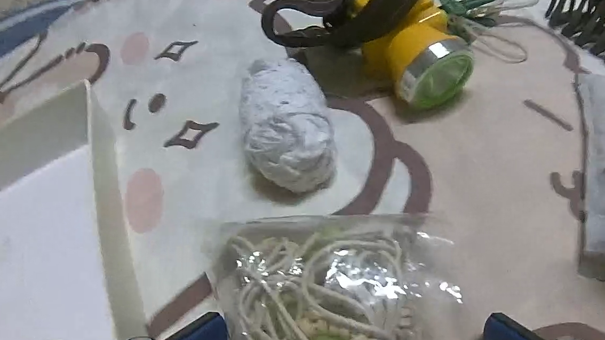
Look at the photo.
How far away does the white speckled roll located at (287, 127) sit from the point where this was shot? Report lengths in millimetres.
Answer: 181 mm
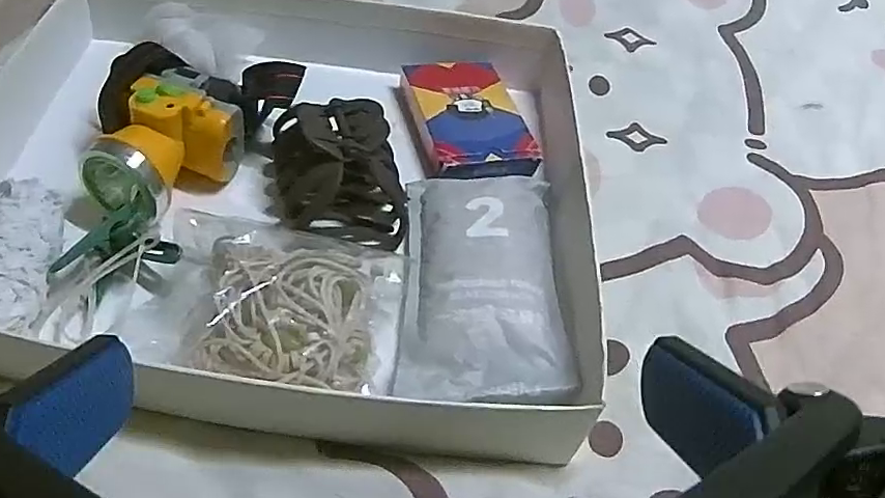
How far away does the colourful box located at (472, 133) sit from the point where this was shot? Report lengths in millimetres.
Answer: 438 mm
